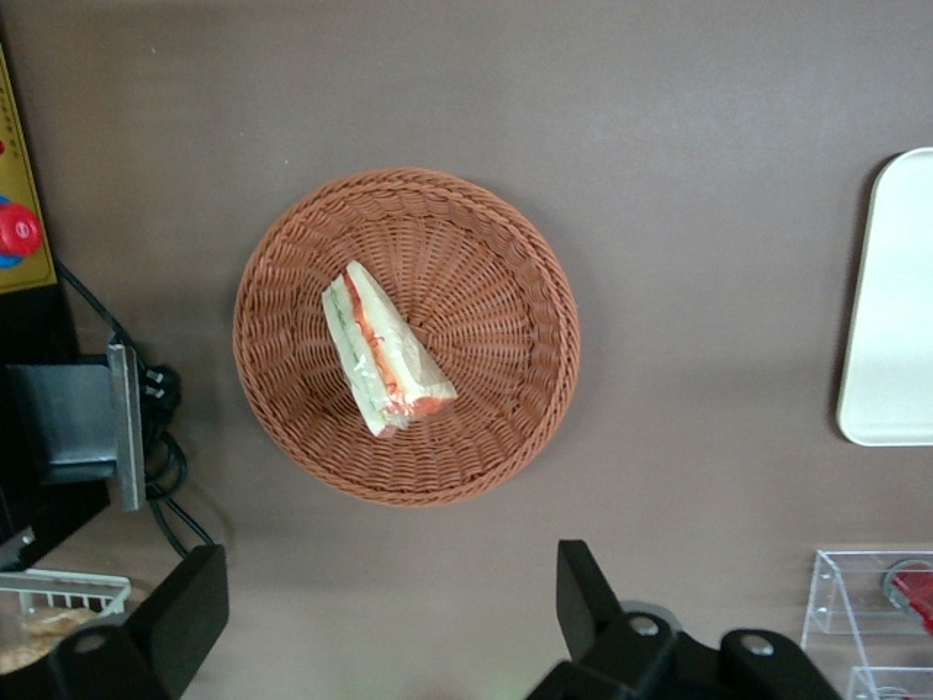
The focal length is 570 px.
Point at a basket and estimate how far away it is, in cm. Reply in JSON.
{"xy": [505, 232], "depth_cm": 45.3}
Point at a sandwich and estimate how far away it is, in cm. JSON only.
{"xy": [381, 350], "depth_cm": 43.2}
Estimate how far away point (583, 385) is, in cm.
53.3
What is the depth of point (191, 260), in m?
0.515
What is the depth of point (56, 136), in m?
0.490
